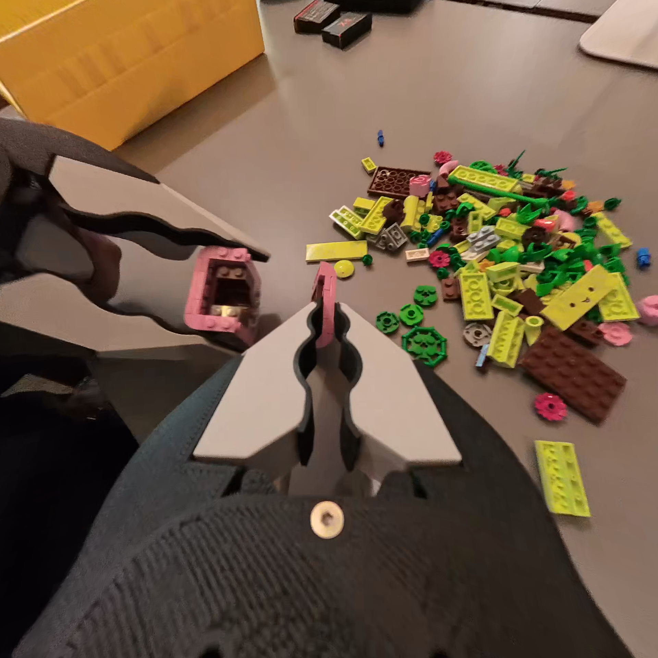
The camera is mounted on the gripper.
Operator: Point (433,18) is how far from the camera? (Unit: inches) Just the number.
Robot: 13.6
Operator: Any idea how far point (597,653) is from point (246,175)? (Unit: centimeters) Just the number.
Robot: 32.9
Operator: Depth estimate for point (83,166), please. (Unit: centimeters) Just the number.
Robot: 12.8
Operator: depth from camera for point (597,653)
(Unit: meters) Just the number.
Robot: 0.038
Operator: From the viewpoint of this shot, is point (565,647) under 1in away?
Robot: no
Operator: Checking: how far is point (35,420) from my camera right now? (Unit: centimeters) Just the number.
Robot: 18.8
